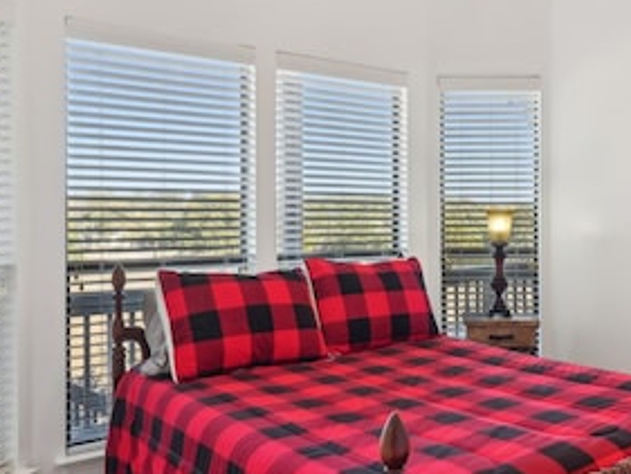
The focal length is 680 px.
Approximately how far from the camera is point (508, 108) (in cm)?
412

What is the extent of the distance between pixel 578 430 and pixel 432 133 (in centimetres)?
260

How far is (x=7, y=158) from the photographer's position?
126 inches

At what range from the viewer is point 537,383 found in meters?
2.45

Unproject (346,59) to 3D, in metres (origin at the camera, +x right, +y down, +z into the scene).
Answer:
(0.20, -1.02, 3.97)

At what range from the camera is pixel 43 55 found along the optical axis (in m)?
3.30

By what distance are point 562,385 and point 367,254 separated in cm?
186

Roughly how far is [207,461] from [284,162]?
78.1 inches

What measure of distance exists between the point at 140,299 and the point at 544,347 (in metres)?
2.33

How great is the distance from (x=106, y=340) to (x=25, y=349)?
0.34 meters

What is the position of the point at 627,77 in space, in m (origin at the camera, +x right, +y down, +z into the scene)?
(1.75, -0.90, 3.55)

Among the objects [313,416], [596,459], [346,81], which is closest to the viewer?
[596,459]

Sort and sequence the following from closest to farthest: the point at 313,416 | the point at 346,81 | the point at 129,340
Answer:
the point at 313,416, the point at 129,340, the point at 346,81

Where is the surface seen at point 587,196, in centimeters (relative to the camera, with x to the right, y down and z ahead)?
(161, -24, 380)

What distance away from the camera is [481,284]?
13.7 feet

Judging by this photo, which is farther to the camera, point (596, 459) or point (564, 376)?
point (564, 376)

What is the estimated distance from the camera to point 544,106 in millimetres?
4035

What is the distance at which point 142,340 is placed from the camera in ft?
10.8

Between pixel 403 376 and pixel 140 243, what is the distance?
4.87 ft

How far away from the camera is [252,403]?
245 centimetres

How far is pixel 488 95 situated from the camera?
4150 mm

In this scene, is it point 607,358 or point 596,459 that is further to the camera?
point 607,358

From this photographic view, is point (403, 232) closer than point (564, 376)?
No
